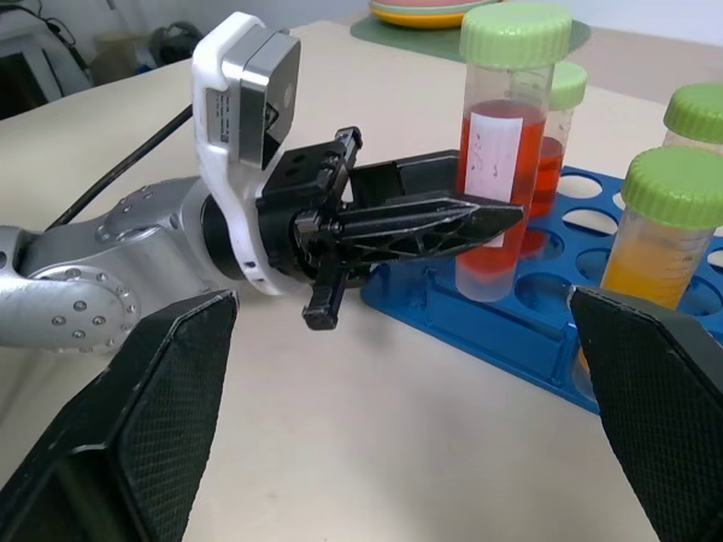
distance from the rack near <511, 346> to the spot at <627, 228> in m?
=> 0.080
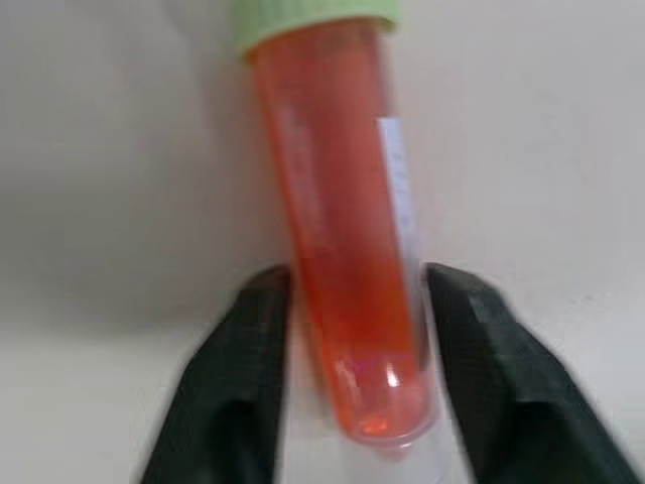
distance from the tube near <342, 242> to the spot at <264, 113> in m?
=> 0.032
